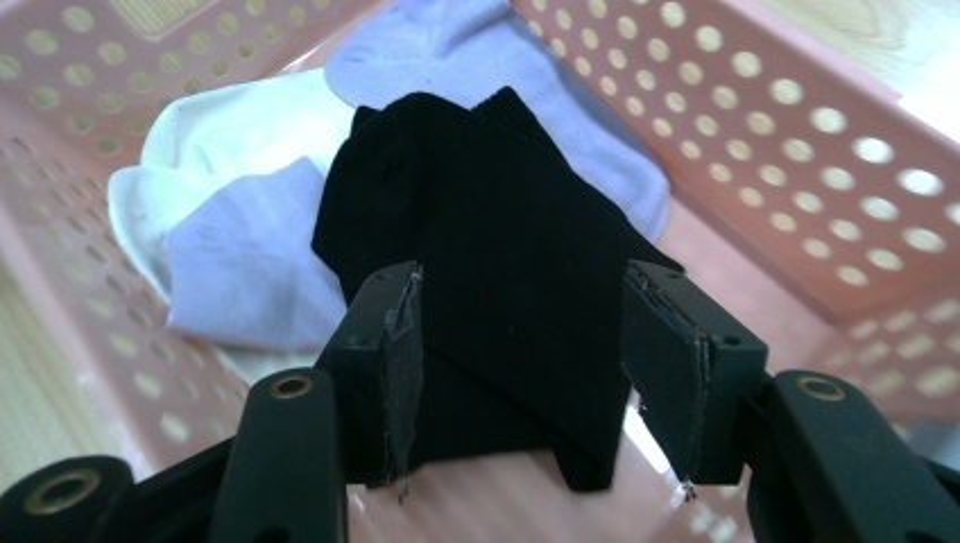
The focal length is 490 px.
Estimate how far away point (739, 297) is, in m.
0.200
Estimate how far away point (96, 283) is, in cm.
14.9
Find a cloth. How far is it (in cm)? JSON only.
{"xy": [458, 195], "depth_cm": 20.4}
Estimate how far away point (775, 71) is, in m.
0.152
